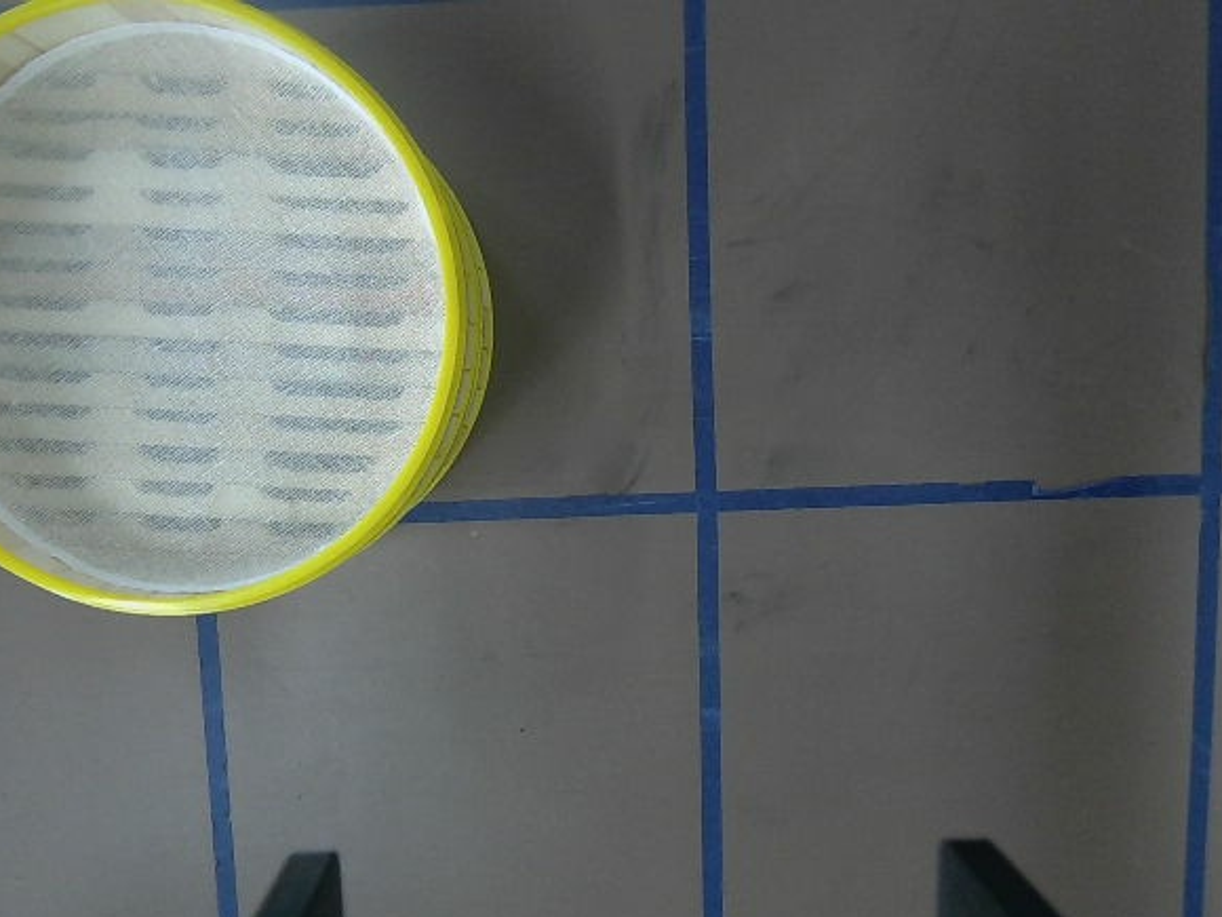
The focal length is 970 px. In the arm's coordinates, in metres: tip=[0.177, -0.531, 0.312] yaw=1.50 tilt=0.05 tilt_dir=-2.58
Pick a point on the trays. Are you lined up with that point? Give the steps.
Trays: pixel (178, 294)
Where the gripper would land: (606, 594)
Gap right in the image ≈ -0.161 m
Gap up in the image ≈ 0.131 m
Image right, in the arm's axes = (cos(yaw), sin(yaw)) = (cos(1.50), sin(1.50)) = (0.071, 0.997)
Image up, in the arm's axes = (-sin(yaw), cos(yaw)) = (-0.997, 0.071)
Move = gap right × image right + gap up × image up = -0.161 × (0.071, 0.997) + 0.131 × (-0.997, 0.071) = (-0.142, -0.151) m
Target = tip + move = (0.177, -0.531) + (-0.142, -0.151) = (0.035, -0.682) m
Distance to move = √((-0.142)² + (-0.151)²) = 0.207 m
Lined up (within 0.02 m)? 0.207 ≥ 0.02, so no
